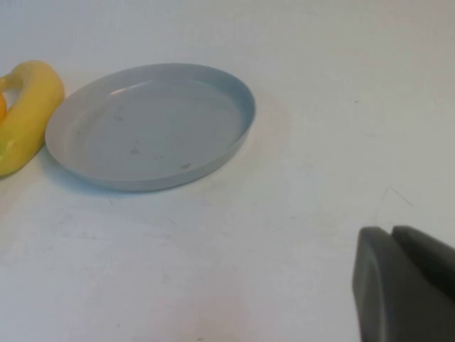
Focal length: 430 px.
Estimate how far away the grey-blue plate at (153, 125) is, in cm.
38.5
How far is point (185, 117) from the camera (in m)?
0.42
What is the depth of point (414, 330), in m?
0.07
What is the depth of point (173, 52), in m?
0.54
